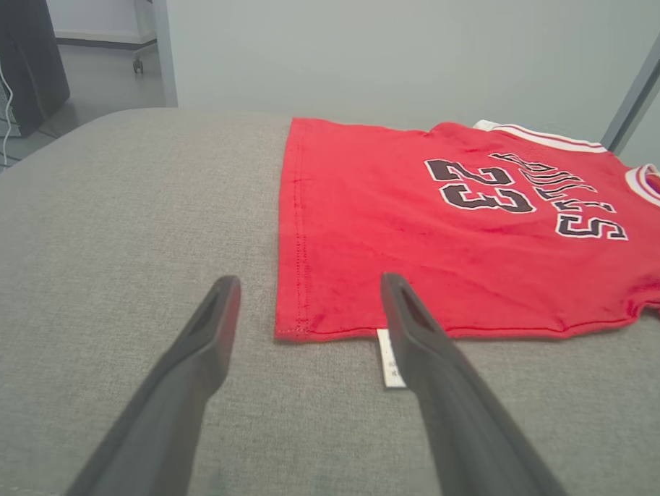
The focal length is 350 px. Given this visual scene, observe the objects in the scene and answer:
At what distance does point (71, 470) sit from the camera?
142 mm

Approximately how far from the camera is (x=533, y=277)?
0.244 meters

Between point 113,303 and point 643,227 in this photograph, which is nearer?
point 113,303

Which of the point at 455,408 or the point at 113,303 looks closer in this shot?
the point at 455,408

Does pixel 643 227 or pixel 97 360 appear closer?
pixel 97 360

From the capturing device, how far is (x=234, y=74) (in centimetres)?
73.6

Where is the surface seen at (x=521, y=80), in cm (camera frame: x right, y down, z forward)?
(38.9, -34.0, 72.9)

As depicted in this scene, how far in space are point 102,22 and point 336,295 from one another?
9.871ft

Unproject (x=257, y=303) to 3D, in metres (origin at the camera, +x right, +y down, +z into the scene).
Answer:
(-0.043, 0.033, 0.209)

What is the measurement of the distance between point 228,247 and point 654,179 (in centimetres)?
44.3

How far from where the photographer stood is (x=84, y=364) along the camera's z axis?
0.172m

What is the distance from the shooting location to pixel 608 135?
31.36 inches

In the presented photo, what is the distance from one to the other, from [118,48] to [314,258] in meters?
3.008

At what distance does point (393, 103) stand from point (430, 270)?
2.023 feet

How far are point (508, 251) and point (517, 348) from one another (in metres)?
0.081

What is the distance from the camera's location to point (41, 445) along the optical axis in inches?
5.76

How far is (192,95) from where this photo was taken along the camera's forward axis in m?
0.768

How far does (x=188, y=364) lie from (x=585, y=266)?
28.5 centimetres

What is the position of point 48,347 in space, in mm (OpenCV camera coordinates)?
(-150, 53, 176)

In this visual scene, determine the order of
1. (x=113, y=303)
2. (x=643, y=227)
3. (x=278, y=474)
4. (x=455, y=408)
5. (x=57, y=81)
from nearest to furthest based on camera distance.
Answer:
(x=455, y=408) < (x=278, y=474) < (x=113, y=303) < (x=643, y=227) < (x=57, y=81)

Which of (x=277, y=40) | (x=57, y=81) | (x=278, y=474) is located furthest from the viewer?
(x=57, y=81)

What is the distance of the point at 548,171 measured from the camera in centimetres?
37.9

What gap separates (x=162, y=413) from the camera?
0.205ft
